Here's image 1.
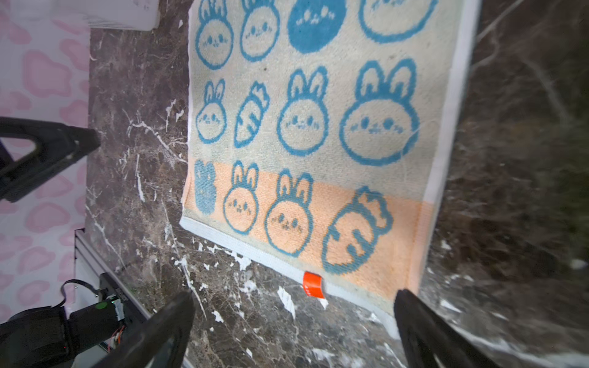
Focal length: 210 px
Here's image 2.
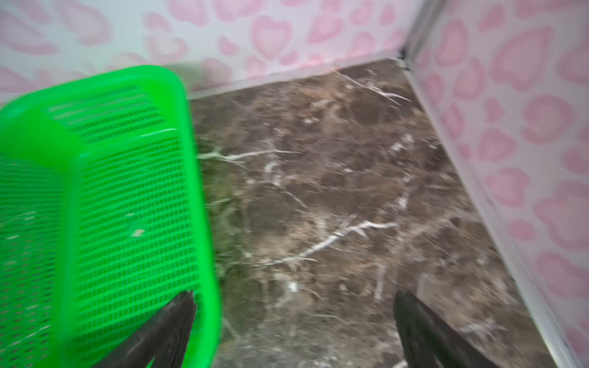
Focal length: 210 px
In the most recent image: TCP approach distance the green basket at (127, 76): 10.4 in
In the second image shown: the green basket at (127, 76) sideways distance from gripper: 9.1 in to the left
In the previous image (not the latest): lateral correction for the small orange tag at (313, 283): 0.7 in to the right
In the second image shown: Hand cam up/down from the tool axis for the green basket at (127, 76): up
